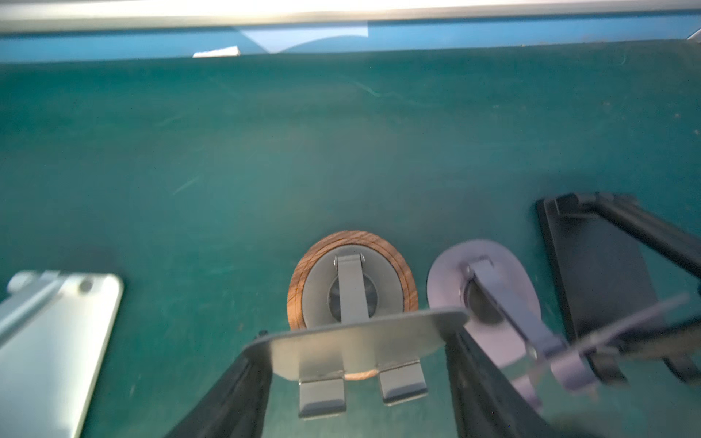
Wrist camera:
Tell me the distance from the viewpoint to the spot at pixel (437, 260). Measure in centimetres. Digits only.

19.5

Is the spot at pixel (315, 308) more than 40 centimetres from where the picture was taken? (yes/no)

no

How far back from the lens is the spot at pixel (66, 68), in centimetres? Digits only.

24.1

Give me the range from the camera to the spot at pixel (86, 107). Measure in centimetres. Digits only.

22.8

